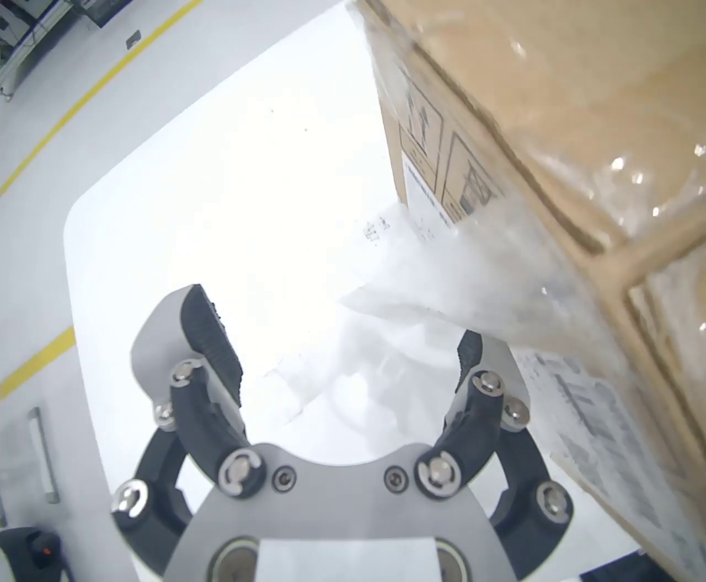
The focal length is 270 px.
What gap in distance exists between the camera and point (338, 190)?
256 millimetres

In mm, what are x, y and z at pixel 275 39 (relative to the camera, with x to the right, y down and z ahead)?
(-312, -1164, 1131)

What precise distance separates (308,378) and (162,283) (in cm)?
20.8

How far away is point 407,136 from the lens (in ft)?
0.40

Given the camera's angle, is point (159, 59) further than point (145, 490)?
Yes

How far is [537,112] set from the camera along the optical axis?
66mm

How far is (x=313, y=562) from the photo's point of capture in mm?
48

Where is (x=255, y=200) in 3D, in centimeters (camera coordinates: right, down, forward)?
(-9.5, -10.1, 28.0)

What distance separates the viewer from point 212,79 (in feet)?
3.92

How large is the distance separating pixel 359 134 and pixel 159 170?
26.1cm

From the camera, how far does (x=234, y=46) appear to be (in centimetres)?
119.4

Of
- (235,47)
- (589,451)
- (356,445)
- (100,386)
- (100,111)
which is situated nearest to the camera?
(589,451)

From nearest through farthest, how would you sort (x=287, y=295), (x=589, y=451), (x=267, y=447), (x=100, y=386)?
(x=267, y=447) → (x=589, y=451) → (x=287, y=295) → (x=100, y=386)

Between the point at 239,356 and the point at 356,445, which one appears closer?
the point at 356,445

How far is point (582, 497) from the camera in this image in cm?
17.1

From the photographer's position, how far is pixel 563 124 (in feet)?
0.21

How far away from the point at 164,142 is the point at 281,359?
325mm

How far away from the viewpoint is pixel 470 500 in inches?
2.17

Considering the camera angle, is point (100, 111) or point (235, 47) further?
point (100, 111)

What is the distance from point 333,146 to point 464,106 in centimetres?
21.9

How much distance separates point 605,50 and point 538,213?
55 mm

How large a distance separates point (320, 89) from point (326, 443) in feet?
1.17

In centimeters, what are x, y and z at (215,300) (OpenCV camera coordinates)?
(-13.6, 0.6, 27.6)
